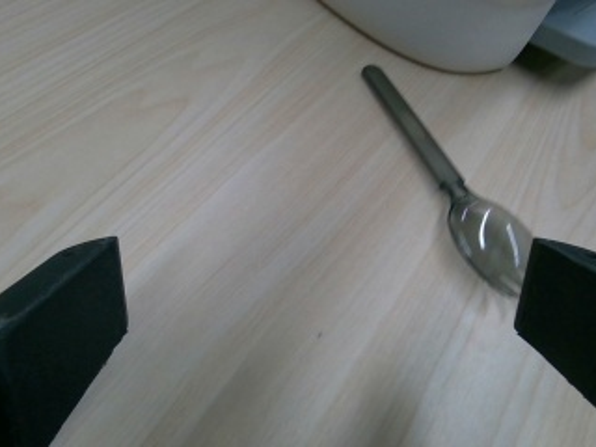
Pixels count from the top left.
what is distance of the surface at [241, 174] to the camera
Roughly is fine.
approx. 17 cm
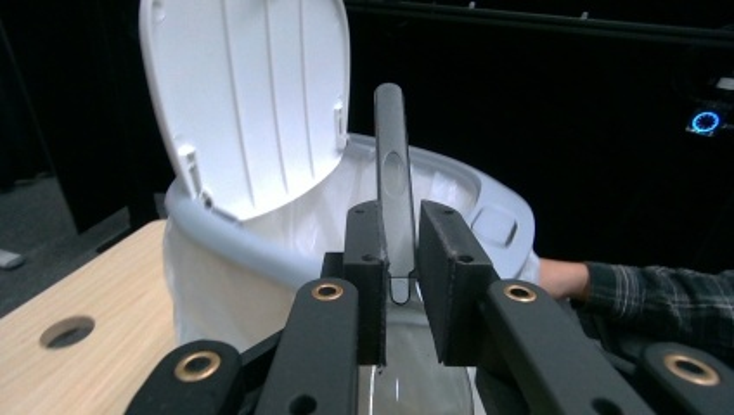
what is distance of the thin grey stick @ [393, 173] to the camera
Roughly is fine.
approx. 11 cm
